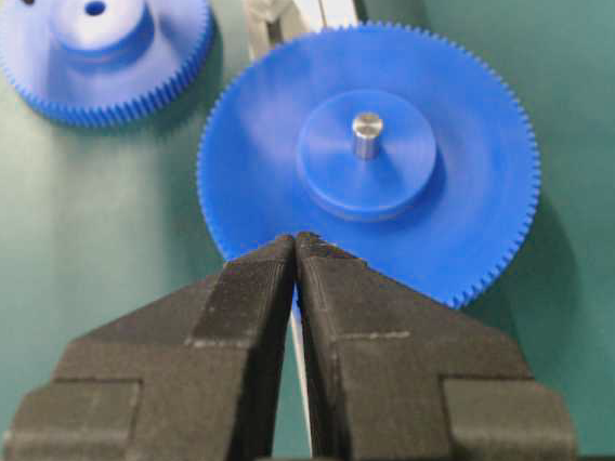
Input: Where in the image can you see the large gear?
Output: (369, 169)
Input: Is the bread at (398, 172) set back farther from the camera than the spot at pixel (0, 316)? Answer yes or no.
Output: can't see any bread
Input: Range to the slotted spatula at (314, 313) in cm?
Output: no slotted spatula visible
